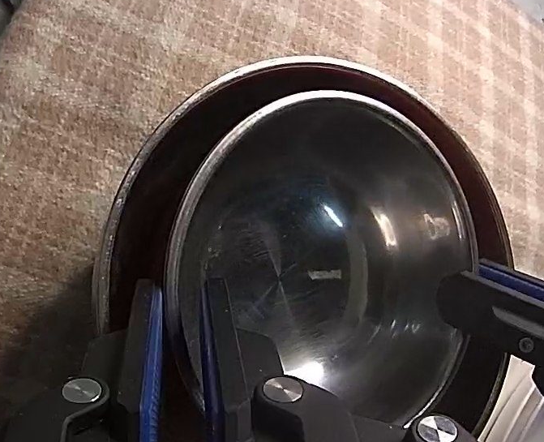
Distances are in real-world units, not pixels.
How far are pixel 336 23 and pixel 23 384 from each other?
0.734 feet

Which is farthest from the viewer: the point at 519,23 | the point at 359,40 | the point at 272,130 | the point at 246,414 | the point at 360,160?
the point at 519,23

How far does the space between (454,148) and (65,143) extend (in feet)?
0.477

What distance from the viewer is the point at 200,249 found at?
14.4cm

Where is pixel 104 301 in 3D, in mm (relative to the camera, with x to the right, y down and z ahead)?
(-38, 19, 111)

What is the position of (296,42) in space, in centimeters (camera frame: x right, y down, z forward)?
(1.4, -8.6, 23.3)

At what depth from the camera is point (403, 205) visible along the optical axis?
17.3cm

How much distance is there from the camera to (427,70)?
27.0cm

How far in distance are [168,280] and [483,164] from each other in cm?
22.2

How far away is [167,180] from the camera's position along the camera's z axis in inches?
5.02

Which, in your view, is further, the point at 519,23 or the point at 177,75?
the point at 519,23

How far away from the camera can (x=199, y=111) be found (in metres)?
0.129

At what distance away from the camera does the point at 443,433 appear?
74mm

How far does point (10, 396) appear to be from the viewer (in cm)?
15.7

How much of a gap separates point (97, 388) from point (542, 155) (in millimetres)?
323

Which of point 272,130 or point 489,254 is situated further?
point 489,254

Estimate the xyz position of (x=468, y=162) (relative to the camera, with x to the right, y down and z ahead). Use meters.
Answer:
(0.071, -0.019, 0.170)

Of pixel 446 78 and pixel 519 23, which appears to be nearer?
pixel 446 78

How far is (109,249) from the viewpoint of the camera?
0.112 metres

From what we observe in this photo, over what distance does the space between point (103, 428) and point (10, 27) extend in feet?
0.541

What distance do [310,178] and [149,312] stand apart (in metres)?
0.078

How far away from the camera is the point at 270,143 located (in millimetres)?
148

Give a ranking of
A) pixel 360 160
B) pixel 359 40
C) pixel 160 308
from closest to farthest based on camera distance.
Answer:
pixel 160 308, pixel 360 160, pixel 359 40
